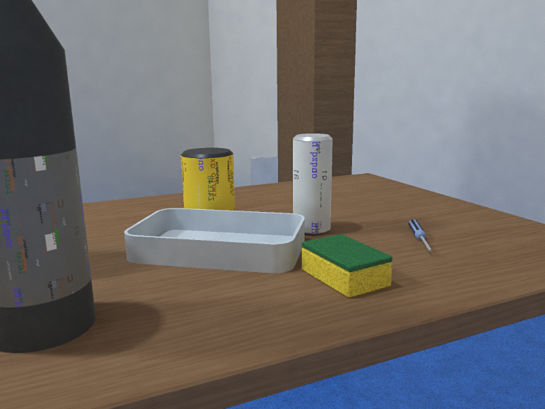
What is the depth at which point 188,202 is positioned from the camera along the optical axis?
677 mm

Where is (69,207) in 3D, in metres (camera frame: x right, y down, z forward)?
(-0.162, 0.002, 0.383)

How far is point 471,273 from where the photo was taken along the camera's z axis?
52.6 cm

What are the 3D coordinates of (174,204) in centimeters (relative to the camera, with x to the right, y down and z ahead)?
(-17.0, 0.1, 82.8)

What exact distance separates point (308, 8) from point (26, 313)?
5.044 feet

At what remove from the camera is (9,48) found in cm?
33.0

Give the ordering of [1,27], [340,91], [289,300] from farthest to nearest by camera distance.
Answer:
[340,91], [289,300], [1,27]

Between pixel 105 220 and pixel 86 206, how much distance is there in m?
0.10

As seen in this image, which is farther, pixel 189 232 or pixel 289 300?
pixel 189 232

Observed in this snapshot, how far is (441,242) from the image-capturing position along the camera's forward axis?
624 mm

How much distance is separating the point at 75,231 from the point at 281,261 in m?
0.22

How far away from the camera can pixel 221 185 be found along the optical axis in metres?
0.67

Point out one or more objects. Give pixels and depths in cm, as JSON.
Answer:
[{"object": "tray", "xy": [217, 249], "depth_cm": 53.9}, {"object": "sponge", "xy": [347, 264], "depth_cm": 46.4}, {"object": "can", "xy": [208, 178], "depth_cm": 65.8}]

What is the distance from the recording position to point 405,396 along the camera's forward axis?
1785mm

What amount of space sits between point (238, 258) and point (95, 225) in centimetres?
29.0

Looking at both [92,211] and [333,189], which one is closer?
[92,211]

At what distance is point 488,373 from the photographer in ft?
6.29

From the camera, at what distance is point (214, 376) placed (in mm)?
349
